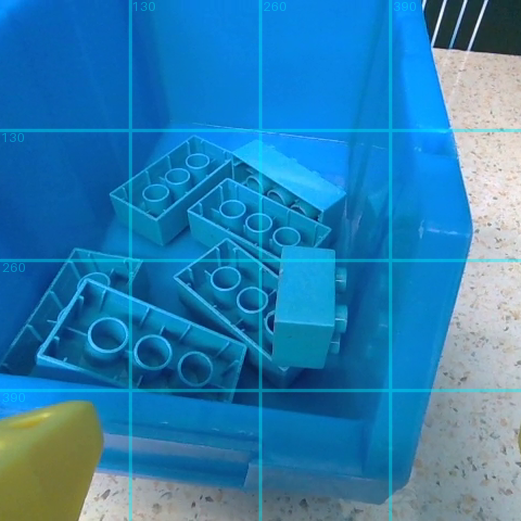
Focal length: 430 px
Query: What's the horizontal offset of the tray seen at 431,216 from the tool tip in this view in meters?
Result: 0.026 m to the right
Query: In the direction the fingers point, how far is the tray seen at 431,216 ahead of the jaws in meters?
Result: 0.016 m
